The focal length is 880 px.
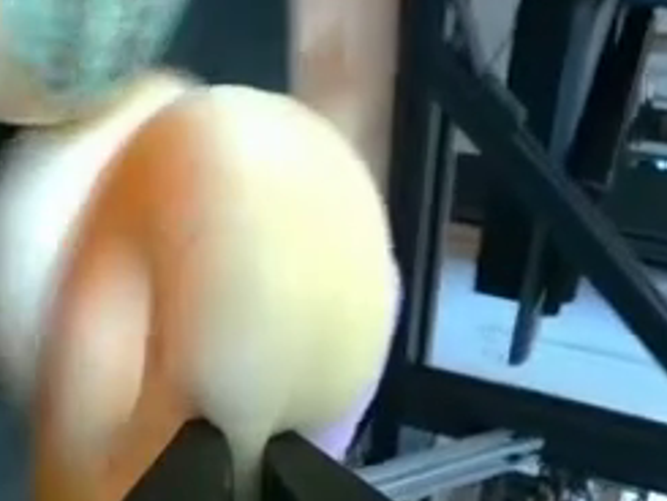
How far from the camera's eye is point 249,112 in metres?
0.11

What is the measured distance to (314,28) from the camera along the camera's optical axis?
0.39 meters

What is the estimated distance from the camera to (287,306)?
0.10 meters

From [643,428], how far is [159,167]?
415 mm

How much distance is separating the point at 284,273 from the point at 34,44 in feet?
0.26

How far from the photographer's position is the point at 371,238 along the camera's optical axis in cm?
11.6

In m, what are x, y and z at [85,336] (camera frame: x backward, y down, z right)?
(-0.111, 0.011, -0.032)

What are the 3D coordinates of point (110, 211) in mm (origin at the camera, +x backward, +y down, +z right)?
(-115, -5, -30)

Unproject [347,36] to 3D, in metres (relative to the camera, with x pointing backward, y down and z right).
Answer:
(-0.435, -0.101, 0.004)

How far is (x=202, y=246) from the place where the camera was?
0.10 metres

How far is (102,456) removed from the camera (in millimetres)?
109

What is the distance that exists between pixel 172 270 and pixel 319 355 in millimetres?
20

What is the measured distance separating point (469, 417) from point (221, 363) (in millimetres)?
421

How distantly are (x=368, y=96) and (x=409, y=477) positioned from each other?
0.665 feet

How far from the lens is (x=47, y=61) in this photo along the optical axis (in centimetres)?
15.8

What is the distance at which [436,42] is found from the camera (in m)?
0.51

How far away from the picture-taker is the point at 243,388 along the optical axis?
9.8 centimetres
